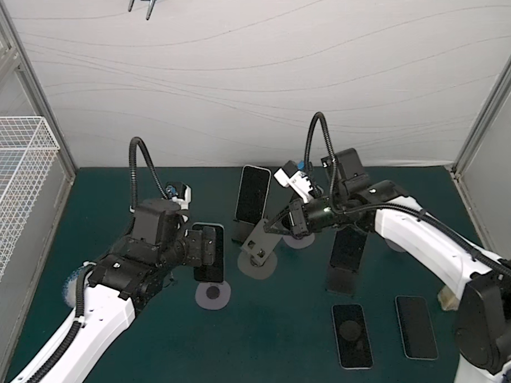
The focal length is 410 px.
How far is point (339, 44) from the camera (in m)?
0.966
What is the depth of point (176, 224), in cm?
61.8
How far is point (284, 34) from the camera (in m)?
0.934
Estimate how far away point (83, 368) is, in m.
0.471
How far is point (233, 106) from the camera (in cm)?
111.8
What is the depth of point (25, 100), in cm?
103.5
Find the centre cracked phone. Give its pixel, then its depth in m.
(353, 343), 0.901 m
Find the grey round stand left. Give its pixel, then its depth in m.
(211, 295), 0.976 m
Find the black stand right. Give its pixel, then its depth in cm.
(335, 282), 101.1 cm
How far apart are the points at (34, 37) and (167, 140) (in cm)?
38.2
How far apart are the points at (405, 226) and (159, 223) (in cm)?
36.0
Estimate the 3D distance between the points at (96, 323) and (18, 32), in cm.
78.6
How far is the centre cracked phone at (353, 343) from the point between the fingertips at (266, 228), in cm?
33.0
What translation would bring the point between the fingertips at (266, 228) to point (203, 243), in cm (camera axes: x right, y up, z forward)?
-11.6, -2.0, -10.1
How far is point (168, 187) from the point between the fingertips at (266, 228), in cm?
23.5
